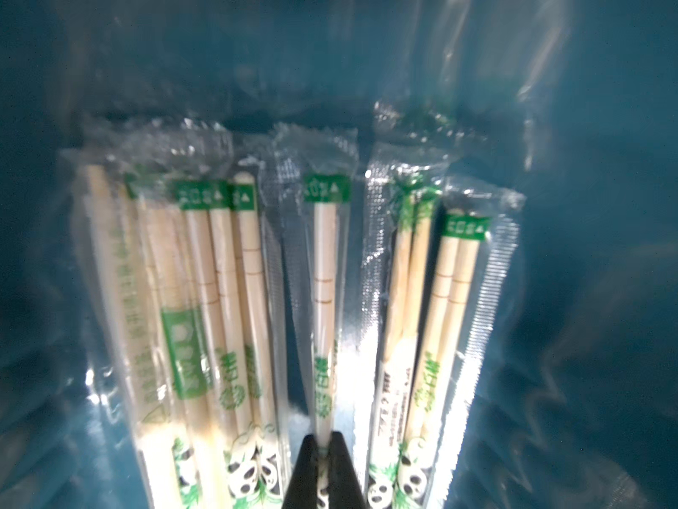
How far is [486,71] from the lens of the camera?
0.072 metres

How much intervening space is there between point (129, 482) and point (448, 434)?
5.15 inches

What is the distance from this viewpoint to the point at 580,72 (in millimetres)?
72

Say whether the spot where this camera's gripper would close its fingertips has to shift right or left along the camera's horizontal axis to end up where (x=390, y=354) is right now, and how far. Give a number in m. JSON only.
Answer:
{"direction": "right", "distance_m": 0.022}

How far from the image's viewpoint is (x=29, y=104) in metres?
0.062

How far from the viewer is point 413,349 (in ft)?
0.317

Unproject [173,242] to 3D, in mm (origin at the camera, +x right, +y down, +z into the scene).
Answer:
(-48, -3, 79)

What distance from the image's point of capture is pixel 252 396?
0.313 feet

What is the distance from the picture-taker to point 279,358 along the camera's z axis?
9.6cm

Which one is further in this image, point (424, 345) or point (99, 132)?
point (424, 345)

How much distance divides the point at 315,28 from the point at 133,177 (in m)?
0.057

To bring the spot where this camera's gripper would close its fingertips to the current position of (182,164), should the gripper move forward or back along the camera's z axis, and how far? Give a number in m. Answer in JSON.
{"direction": "back", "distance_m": 0.019}

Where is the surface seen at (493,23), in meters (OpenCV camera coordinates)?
(0.035, -0.049, 0.067)

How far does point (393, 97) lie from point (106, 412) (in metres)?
0.140

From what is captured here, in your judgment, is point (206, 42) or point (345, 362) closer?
point (206, 42)

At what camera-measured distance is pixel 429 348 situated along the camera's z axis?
9.7 centimetres

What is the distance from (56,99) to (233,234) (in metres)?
0.048

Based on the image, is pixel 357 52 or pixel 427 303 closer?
pixel 357 52

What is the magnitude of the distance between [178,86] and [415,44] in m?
0.058

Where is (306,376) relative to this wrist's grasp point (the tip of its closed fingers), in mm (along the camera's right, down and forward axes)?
(-7, -13, 5)

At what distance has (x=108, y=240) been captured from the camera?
0.075m

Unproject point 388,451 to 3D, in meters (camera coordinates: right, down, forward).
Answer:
(0.018, 0.068, 0.104)

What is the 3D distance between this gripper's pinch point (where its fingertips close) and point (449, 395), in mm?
50

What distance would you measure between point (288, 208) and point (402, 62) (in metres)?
0.045

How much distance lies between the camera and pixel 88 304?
89mm
